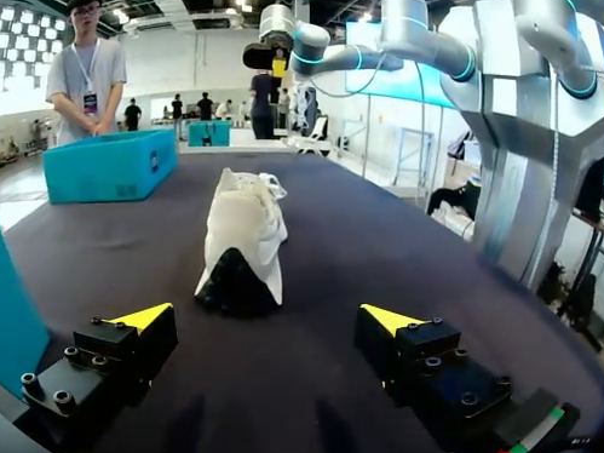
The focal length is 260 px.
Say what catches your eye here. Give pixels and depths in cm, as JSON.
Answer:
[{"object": "white sneaker", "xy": [241, 240], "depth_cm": 21.2}]

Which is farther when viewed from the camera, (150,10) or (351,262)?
(150,10)

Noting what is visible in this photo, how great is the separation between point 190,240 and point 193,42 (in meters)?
7.502

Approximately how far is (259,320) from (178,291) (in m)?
0.101

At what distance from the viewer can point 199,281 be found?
280mm

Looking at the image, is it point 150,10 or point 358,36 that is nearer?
point 358,36

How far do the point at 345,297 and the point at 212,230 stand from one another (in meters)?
0.166

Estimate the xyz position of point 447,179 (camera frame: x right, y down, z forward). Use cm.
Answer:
(185.0, -54.8, 282.3)

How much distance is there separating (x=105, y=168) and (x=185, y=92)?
268.95 inches

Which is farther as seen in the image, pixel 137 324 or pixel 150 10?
pixel 150 10

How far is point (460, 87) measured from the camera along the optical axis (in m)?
0.588

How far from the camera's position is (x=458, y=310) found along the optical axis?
10.42 inches

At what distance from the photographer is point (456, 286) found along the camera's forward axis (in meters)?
0.310

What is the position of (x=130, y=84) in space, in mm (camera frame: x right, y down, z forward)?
(-4596, -3896, 5024)

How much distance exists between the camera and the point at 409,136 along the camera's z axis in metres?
3.229

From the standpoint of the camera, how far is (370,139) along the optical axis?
4071 mm

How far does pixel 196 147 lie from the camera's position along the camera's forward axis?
1.545 m

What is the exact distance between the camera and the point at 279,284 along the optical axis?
277 millimetres
